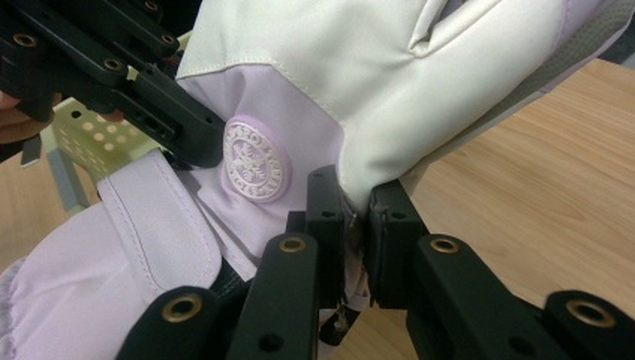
In camera coordinates, the spot at x=322, y=236 has a depth of 0.075 m.
The segment joining the spot at x=72, y=129 and the spot at x=307, y=39 has a length of 0.253 m.
In camera coordinates, the spot at x=454, y=189 has a depth of 0.276 m.
The distance from the camera to the spot at x=162, y=188 comes out to 0.102 m.
From where the picture was taken, the spot at x=68, y=30 is about 0.106 m away.
